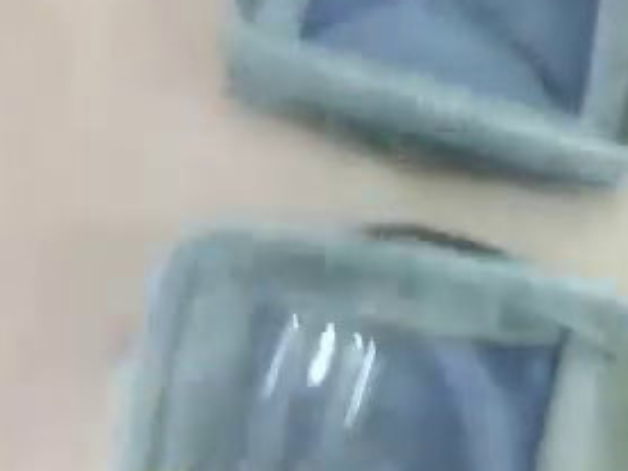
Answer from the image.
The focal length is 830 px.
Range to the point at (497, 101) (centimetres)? 43.6 centimetres
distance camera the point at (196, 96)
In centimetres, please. 43.6 centimetres
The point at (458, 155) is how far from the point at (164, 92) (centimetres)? 16.0 centimetres
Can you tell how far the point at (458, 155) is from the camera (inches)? 16.5 inches
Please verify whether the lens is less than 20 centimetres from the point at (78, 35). no
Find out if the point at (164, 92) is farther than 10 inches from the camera yes
